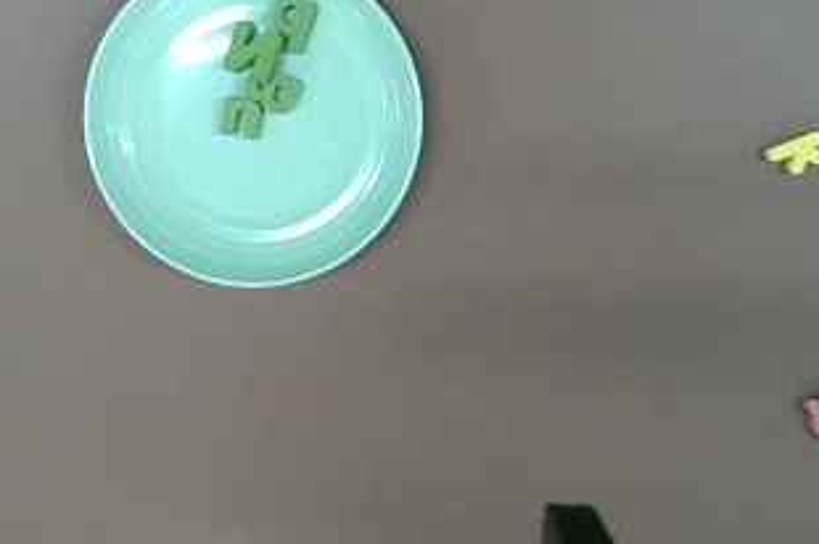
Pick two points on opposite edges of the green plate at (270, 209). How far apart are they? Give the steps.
True span: about 19.8 cm
Edge pixels: (85, 118), (421, 118)
Span in the image = 421 - 85 = 336 px
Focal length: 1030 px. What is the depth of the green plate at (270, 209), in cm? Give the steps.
Depth = focal length * true span / span in the image = 1030 * 19.8 / 336 = 60.7 cm
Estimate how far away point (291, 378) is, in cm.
64.8
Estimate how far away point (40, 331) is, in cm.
64.9
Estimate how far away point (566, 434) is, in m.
0.65
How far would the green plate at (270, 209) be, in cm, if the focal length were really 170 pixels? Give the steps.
Depth = focal length * true span / span in the image = 170 * 19.8 / 336 = 10.0 cm
